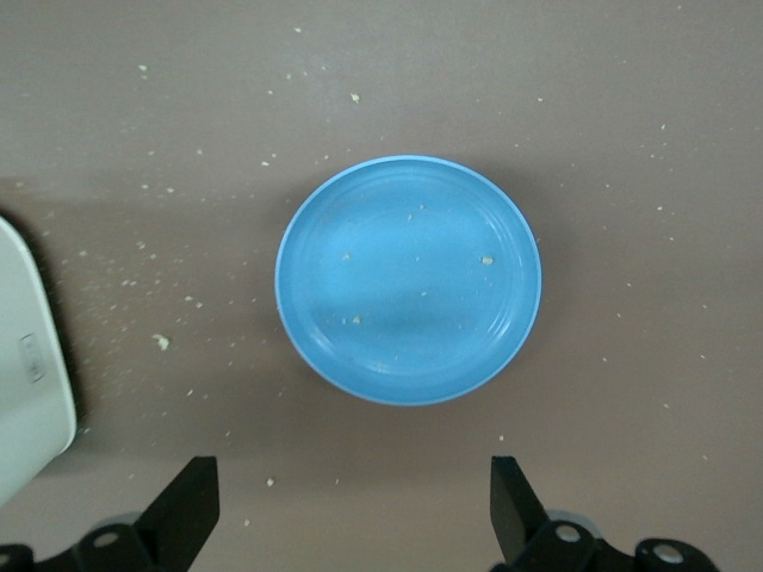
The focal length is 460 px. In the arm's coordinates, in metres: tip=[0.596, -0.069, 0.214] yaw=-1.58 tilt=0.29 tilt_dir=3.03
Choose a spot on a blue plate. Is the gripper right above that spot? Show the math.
Blue plate: at (408, 280)
Where the gripper would land: (378, 271)
Error right in the image ≈ 0.023 m
Error up in the image ≈ -0.009 m
Image right, in the arm's axes = (cos(yaw), sin(yaw)) = (cos(-1.58), sin(-1.58)) = (-0.009, -1.000)
Image up, in the arm's axes = (-sin(yaw), cos(yaw)) = (1.000, -0.009)
Move = error right × image right + error up × image up = 0.023 × (-0.009, -1.000) + (-0.009) × (1.000, -0.009) = (-0.009, -0.023) m
Target = tip + move = (0.596, -0.069) + (-0.009, -0.023) = (0.587, -0.092) m
Distance to move = √((-0.009)² + (-0.023)²) = 0.025 m
Lined up (within 0.02 m)? 0.025 ≥ 0.02, so no
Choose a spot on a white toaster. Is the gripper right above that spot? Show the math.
White toaster: at (24, 358)
Where the gripper would land: (378, 271)
Error right in the image ≈ -0.265 m
Error up in the image ≈ -0.047 m
Image right, in the arm's axes = (cos(yaw), sin(yaw)) = (cos(-1.58), sin(-1.58)) = (-0.009, -1.000)
Image up, in the arm's axes = (-sin(yaw), cos(yaw)) = (1.000, -0.009)
Move = error right × image right + error up × image up = -0.265 × (-0.009, -1.000) + (-0.047) × (1.000, -0.009) = (-0.045, 0.265) m
Target = tip + move = (0.596, -0.069) + (-0.045, 0.265) = (0.551, 0.196) m
Distance to move = √((-0.045)² + 0.265²) = 0.269 m
Lined up (within 0.02 m)? 0.269 ≥ 0.02, so no
